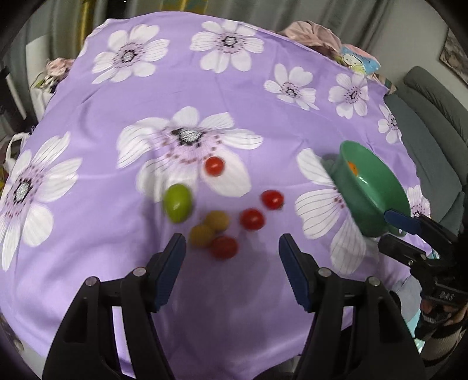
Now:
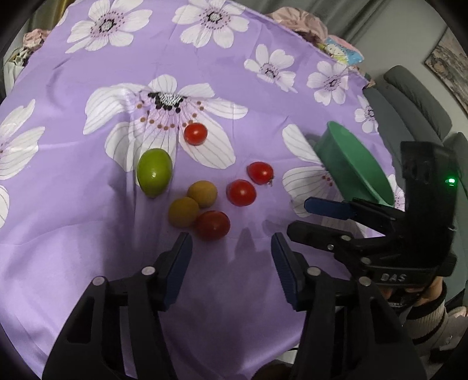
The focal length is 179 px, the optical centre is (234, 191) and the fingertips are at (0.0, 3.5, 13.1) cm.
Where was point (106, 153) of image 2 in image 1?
[137, 188]
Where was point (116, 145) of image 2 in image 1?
[146, 180]
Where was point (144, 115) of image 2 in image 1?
[169, 151]
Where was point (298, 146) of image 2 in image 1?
[312, 170]
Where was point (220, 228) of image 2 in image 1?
[231, 249]
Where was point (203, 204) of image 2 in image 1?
[218, 230]
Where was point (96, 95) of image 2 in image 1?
[126, 133]
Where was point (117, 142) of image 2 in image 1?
[146, 177]
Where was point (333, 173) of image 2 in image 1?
[345, 195]
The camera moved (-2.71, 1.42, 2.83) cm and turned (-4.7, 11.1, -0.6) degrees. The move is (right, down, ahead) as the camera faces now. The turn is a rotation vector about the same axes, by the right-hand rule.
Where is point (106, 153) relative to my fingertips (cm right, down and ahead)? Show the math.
Same point in image 1: (137, 188)
Lens distortion: too large to triangulate
Depth ≈ 11.8 cm
Right of the camera ≈ -10.6 cm
Down from the camera ≈ -3.1 cm
Offset = (right, down, depth) - fingertips = (-10.6, -3.1, 11.8) - (0.0, 3.5, 13.1) = (-10.6, -6.6, -1.3) cm
Would the fingertips close on that exact spot? no
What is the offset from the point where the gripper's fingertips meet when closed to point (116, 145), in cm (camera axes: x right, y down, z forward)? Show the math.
Same point in image 1: (146, 180)
Lens distortion: too large to triangulate
Depth ≈ 12.7 cm
Right of the camera ≈ -10.2 cm
Down from the camera ≈ -4.0 cm
Offset = (right, down, depth) - fingertips = (-10.2, -4.0, 12.7) - (0.0, 3.5, 13.1) = (-10.2, -7.5, -0.4) cm
Would the fingertips close on that exact spot? no
